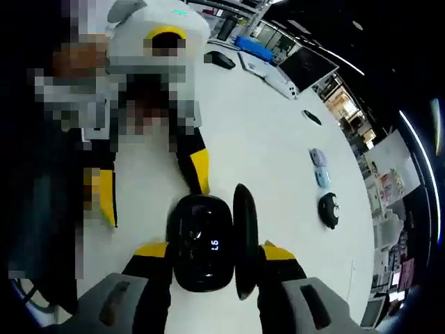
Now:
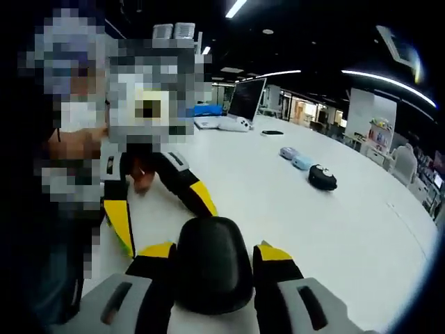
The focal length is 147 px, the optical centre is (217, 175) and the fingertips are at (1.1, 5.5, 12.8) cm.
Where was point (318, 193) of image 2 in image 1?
[319, 222]
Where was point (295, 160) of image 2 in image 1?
[319, 172]
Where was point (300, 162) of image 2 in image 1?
[323, 177]
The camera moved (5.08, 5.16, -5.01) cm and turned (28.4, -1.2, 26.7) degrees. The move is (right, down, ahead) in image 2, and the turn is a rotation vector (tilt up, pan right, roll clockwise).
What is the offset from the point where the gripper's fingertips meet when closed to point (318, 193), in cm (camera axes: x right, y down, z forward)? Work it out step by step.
Same point in image 1: (319, 222)
Lens distortion: too large to triangulate
Estimated depth ~ 21.9 cm
Right of the camera ~ 18.3 cm
Down from the camera ~ 3.1 cm
Offset = (right, down, depth) - fingertips = (18.3, 3.1, 21.9) - (1.1, 5.5, 12.8) = (17.2, -2.4, 9.1) cm
Between the fingers? no
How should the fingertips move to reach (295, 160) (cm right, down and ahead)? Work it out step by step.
Same point in image 1: (319, 172)
Lens distortion: too large to triangulate
Estimated depth ~ 31.2 cm
Right of the camera ~ 18.4 cm
Down from the camera ~ -3.7 cm
Offset = (right, down, depth) - fingertips = (18.4, -3.7, 31.2) - (1.1, 5.5, 12.8) = (17.3, -9.2, 18.4) cm
Between the fingers? no
